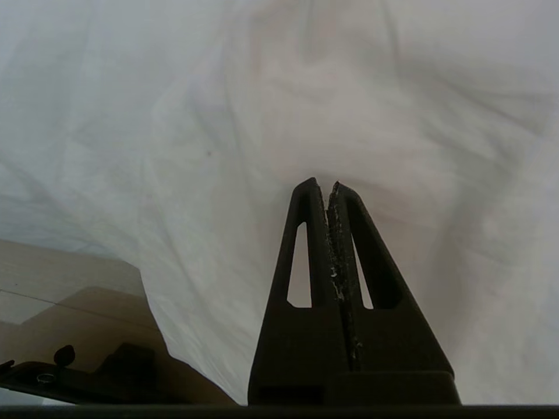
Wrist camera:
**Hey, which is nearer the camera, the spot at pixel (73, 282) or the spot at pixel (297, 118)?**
the spot at pixel (297, 118)

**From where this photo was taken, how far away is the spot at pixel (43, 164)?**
approx. 18 centimeters

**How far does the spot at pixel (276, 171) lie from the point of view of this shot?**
approx. 15 centimeters

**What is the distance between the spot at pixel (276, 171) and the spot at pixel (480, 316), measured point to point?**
approx. 11 centimeters

